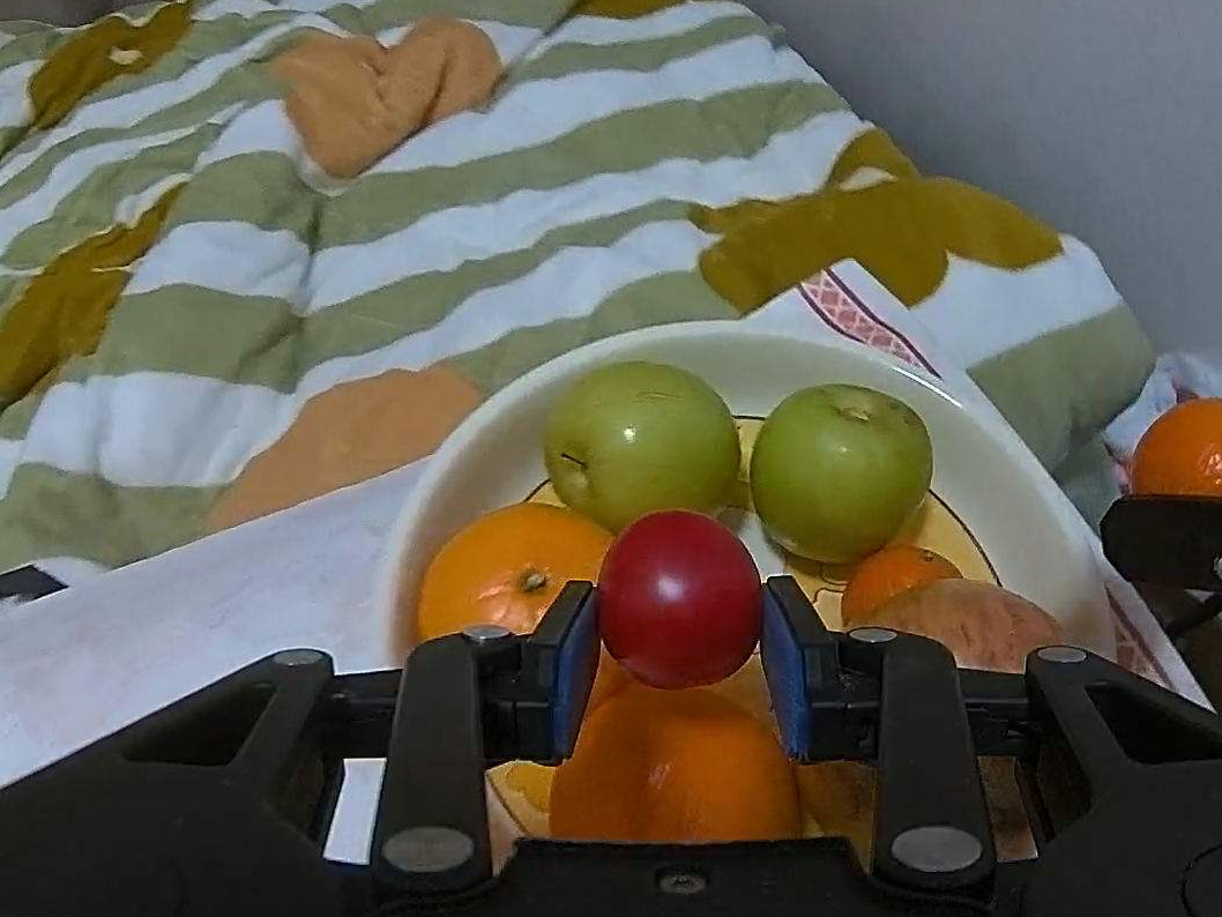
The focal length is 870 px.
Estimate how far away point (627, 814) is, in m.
0.171
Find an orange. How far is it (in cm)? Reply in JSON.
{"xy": [1207, 448], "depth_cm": 15.4}
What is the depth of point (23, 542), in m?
0.389
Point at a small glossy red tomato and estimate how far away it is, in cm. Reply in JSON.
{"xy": [682, 589], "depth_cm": 14.0}
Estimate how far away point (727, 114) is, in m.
0.720
